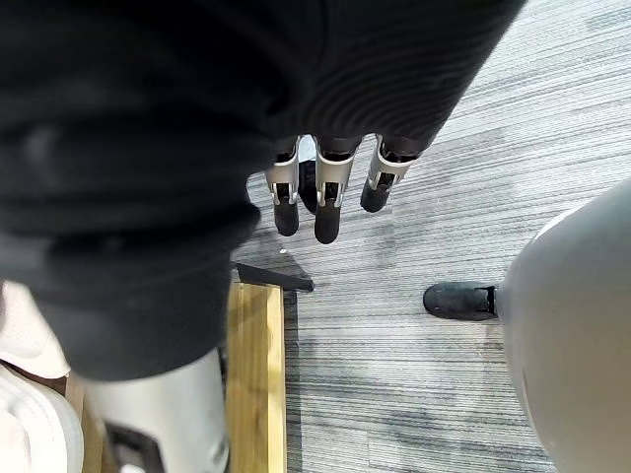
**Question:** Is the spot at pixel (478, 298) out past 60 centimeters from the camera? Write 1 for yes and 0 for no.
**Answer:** 0

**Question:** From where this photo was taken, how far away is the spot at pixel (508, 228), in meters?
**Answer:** Maybe 0.509 meters.

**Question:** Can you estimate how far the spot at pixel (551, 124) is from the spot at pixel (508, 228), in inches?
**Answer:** Around 7.7 inches.

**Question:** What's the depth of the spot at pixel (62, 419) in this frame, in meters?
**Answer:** 0.221 meters from the camera.

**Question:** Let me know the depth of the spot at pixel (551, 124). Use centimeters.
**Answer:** 50.9 centimeters or so.

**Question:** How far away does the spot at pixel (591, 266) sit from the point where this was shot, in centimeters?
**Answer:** About 16.4 centimeters.

